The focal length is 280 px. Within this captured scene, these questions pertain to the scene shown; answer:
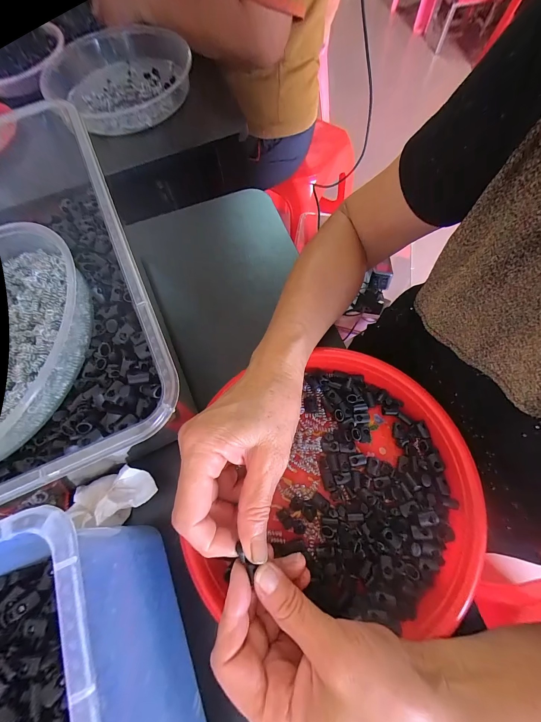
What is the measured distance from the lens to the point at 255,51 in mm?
508

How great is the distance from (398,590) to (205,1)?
794mm

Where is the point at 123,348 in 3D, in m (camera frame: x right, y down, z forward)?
(-0.108, -0.009, 0.208)

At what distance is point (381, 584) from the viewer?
0.22 meters

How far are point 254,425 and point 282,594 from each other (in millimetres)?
98

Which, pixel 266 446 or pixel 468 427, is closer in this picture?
pixel 266 446

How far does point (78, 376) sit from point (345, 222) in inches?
11.20

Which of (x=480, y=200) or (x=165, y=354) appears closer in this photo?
(x=165, y=354)

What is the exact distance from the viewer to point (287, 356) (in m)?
0.20

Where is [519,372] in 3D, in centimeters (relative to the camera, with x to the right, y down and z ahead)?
(17.7, 0.8, 19.9)

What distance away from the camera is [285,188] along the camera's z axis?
79.8 centimetres

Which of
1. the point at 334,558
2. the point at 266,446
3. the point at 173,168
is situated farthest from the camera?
the point at 173,168

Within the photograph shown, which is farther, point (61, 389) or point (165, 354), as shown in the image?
point (61, 389)

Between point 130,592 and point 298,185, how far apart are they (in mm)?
913

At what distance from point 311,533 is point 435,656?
0.328 feet

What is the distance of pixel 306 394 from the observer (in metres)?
0.28

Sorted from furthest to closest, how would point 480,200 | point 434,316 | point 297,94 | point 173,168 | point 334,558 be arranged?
point 297,94 → point 173,168 → point 434,316 → point 334,558 → point 480,200

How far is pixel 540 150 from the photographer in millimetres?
166

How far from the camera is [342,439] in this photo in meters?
0.26

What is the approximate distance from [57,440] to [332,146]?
99.1 cm

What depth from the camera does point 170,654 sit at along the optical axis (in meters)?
0.19

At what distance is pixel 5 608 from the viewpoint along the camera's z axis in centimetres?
18.7

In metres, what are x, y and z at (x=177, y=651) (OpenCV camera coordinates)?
(-0.065, 0.202, 0.196)
